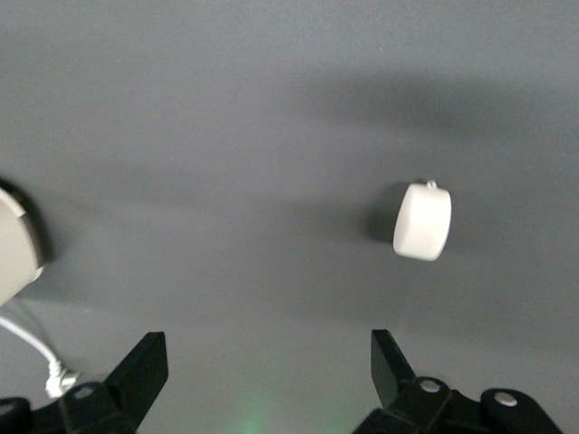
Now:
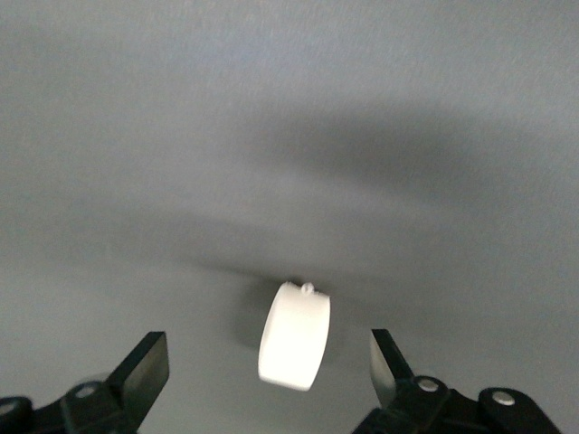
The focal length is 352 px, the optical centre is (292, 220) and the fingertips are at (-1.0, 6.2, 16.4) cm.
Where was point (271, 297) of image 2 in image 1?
[401, 196]
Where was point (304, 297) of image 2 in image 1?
[432, 189]
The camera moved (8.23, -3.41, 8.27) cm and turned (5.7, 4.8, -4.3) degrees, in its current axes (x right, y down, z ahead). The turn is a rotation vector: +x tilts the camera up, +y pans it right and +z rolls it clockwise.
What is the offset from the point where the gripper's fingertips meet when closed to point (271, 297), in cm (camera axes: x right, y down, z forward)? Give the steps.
Same point in image 1: (401, 196)
Lens distortion: small
Without the rotation = (401, 196) rotated by (-5.7, -4.8, 4.3) degrees = (370, 238)
Parallax in x = 370 - 271 = 99 px
Pixels from centre = 370 - 292 = 78 px
Depth = (focal length * move right - pixels from centre * move ahead) / parallax = (352 * 8.23 - 78 * 8.27) / 99 = (2896.96 - 645.06) / 99 = 2251.9 / 99 = 22.7 cm
Right of the camera = (x - centre x) * depth / focal length = (271 - 292) * 22.7 / 352 = -1.4 cm
Down from the camera = (y - centre y) * depth / focal length = (297 - 220) * 22.7 / 352 = 5.0 cm
From the fingertips = (right, down, depth) - fingertips = (-1.4, 5.0, 22.7) - (-1.0, 6.2, 16.4) = (-0.4, -1.2, 6.3) cm
Is that point where the fingertips would close? no
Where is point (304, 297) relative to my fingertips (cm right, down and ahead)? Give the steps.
Same point in image 1: (432, 189)
Lens distortion: small
Without the rotation = (432, 189) rotated by (-5.7, -4.8, 4.3) degrees = (399, 234)
Parallax in x = 399 - 304 = 95 px
Pixels from centre = 399 - 292 = 107 px
Depth = (focal length * move right - pixels from centre * move ahead) / parallax = (352 * 8.23 - 107 * 8.27) / 95 = (2896.96 - 884.89) / 95 = 2012.07 / 95 = 21.2 cm
Right of the camera = (x - centre x) * depth / focal length = (304 - 292) * 21.2 / 352 = 0.7 cm
Down from the camera = (y - centre y) * depth / focal length = (297 - 220) * 21.2 / 352 = 4.6 cm
From the fingertips = (right, down, depth) - fingertips = (0.7, 4.6, 21.2) - (-1.0, 6.2, 16.4) = (1.7, -1.6, 4.8) cm
Is that point where the fingertips would close? no
